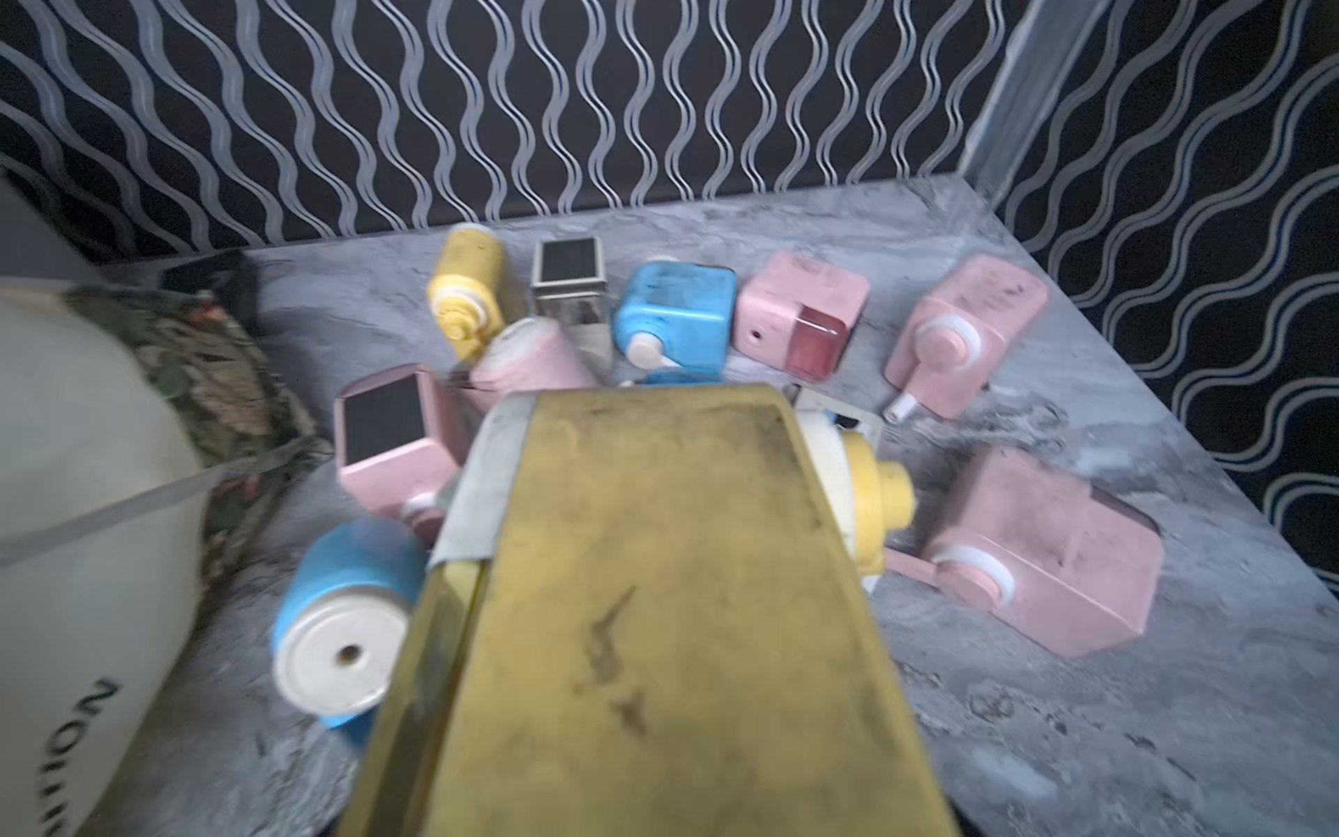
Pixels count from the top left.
(1) Taking the yellow sharpener at pixel 644,675 as the reference, is the blue pencil sharpener at pixel 671,321 closer or farther from the camera's point of view?
(A) farther
(B) closer
Solution: (A) farther
(2) To be at the yellow sharpener at pixel 644,675, must the pink sharpener at pixel 797,309 go farther from the camera or closer to it?
(A) closer
(B) farther
Solution: (A) closer
(3) With respect to the picture, does the pink sharpener at pixel 797,309 head down or up to reach the yellow sharpener at pixel 644,675?
(A) down
(B) up
Solution: (A) down
(4) If the gripper fingers can only open to 20 centimetres, is the pink sharpener at pixel 797,309 narrow enough to fit between them?
(A) Yes
(B) No
Solution: (A) Yes
(5) From the yellow sharpener at pixel 644,675, is the blue pencil sharpener at pixel 671,321 down or up in the frame?
(A) down
(B) up
Solution: (B) up
